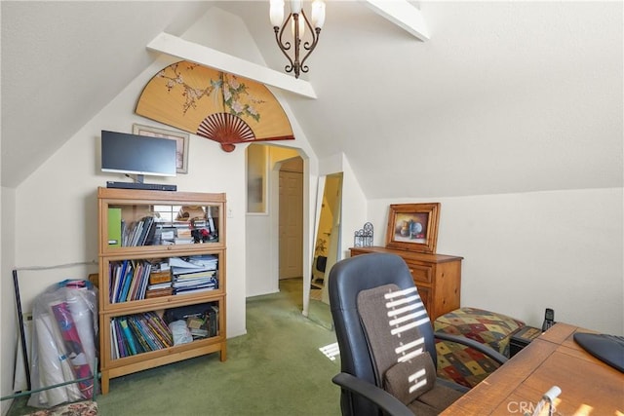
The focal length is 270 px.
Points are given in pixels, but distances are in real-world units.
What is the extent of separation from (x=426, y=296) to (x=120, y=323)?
2364 mm

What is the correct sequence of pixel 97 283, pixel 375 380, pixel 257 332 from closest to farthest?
1. pixel 375 380
2. pixel 97 283
3. pixel 257 332

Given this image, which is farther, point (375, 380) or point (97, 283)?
point (97, 283)

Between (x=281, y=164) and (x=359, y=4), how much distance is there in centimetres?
289

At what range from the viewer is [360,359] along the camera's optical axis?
1.08 meters

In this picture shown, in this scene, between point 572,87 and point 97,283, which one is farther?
point 97,283

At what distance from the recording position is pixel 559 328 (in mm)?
1352

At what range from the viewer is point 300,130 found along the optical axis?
326cm

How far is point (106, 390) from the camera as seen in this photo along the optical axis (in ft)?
6.32

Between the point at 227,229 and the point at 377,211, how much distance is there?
165cm

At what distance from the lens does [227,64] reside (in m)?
2.23

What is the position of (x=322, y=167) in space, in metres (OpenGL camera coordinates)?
(0.13, 0.50, -3.37)

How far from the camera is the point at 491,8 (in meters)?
1.39

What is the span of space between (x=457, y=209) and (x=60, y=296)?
3.11 meters

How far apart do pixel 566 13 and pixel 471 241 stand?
5.08 ft

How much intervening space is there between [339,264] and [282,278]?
3929mm

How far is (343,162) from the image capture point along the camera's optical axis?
3059mm

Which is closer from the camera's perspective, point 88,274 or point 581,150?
point 581,150

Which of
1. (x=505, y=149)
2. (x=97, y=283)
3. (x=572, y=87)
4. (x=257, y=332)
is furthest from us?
(x=257, y=332)

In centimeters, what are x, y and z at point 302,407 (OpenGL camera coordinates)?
(-6, -132, -182)

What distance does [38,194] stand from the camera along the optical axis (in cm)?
203

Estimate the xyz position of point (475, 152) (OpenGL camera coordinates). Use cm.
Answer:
(120, 41, -201)

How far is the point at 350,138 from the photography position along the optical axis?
9.23 ft
